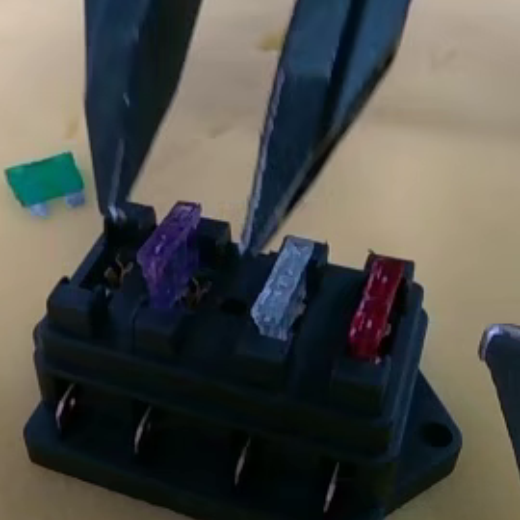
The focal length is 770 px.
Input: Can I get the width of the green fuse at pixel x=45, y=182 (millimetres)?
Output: 13
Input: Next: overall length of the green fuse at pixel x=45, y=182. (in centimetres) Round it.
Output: 2
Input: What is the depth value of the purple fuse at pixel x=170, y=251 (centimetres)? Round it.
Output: 13
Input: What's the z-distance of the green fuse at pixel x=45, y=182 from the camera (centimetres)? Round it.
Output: 20
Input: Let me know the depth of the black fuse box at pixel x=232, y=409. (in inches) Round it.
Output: 5
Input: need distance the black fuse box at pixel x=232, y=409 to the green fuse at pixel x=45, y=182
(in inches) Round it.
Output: 4
